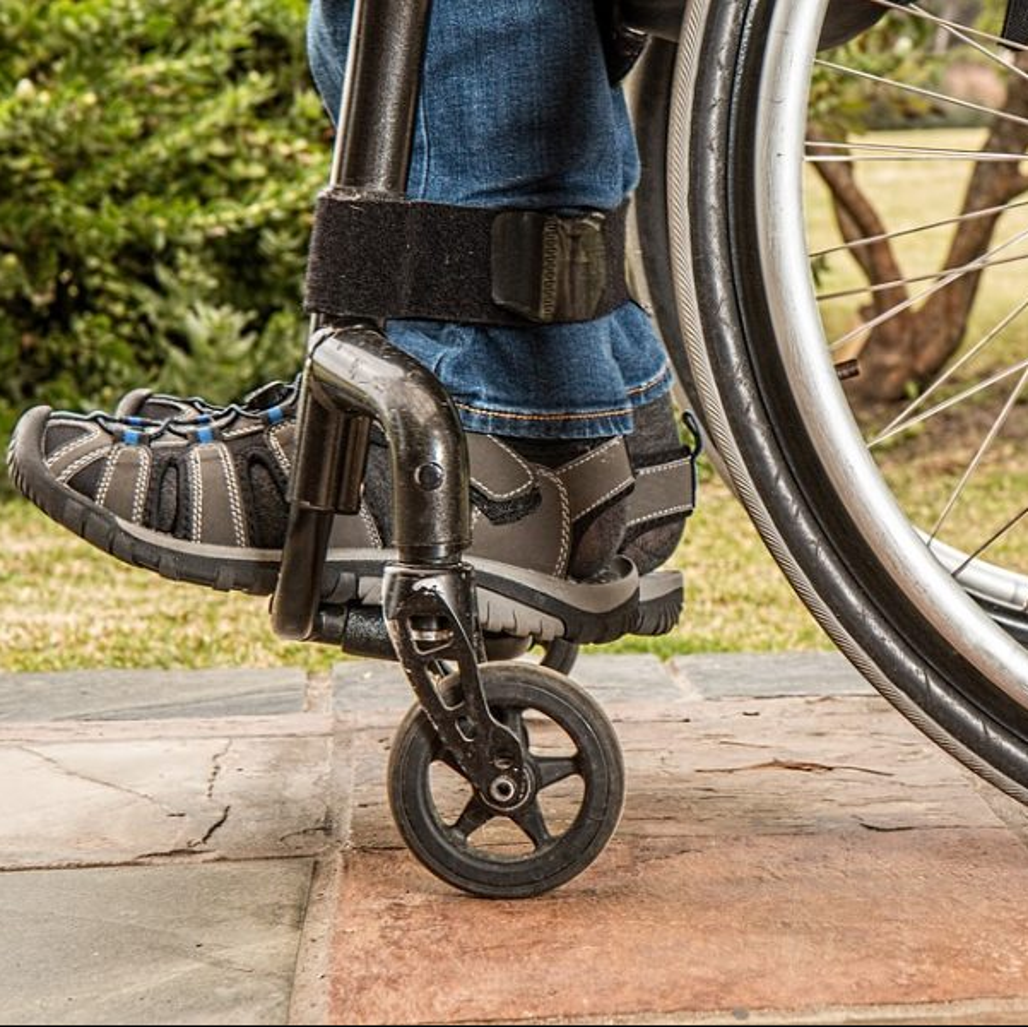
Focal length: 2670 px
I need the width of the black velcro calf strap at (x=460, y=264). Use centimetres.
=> approx. 5 centimeters
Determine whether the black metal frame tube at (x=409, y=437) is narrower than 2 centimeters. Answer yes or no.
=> no
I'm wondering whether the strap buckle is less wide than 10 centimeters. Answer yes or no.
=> yes
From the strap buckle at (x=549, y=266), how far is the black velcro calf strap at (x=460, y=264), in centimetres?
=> approx. 5 centimeters
